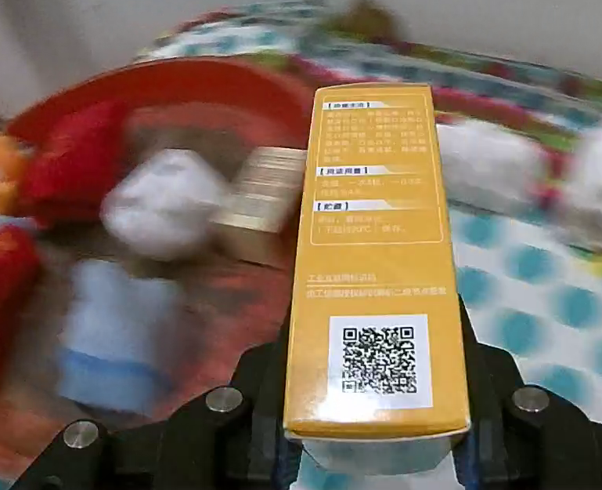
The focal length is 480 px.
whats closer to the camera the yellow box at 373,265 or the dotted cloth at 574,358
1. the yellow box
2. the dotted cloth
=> 1.
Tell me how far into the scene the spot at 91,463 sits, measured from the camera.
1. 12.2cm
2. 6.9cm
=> 2.
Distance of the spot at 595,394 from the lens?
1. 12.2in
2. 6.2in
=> 2.
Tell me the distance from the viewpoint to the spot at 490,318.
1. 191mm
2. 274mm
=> 1.
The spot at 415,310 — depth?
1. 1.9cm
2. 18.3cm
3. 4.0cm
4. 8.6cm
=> 4.
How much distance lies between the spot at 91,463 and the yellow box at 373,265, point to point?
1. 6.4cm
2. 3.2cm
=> 1.
